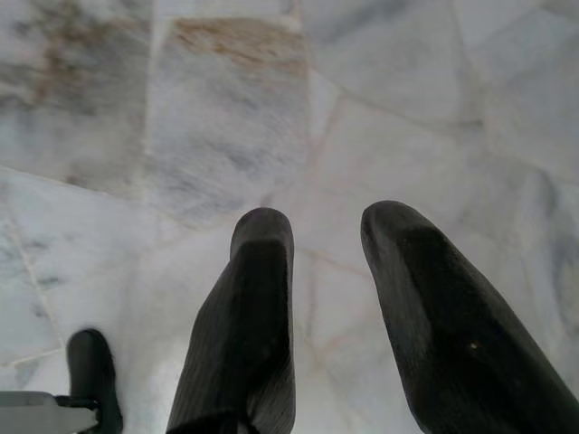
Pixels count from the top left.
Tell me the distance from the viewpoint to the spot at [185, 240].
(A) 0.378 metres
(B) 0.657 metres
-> B
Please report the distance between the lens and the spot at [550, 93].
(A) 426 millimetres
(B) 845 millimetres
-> B
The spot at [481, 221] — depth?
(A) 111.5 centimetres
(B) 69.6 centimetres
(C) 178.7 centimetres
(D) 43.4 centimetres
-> B
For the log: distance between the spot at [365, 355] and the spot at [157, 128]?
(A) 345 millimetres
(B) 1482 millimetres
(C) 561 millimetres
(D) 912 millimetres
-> C
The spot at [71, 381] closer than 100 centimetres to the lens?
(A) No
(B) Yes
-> B
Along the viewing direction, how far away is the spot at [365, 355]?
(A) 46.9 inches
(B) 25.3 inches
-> B
